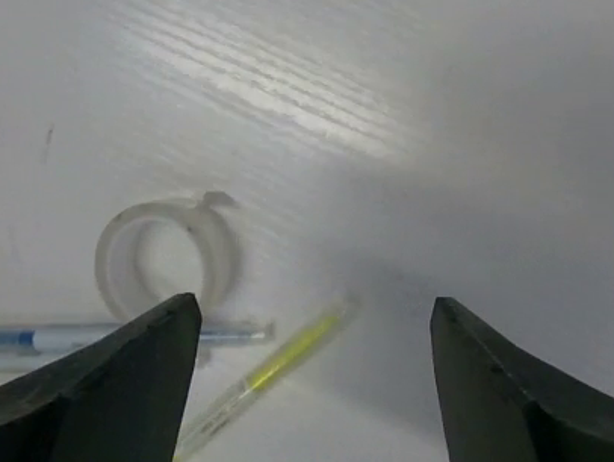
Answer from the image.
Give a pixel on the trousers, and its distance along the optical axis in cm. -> not in view
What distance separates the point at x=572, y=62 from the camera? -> about 19.9cm
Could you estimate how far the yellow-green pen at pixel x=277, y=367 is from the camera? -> about 24.2cm
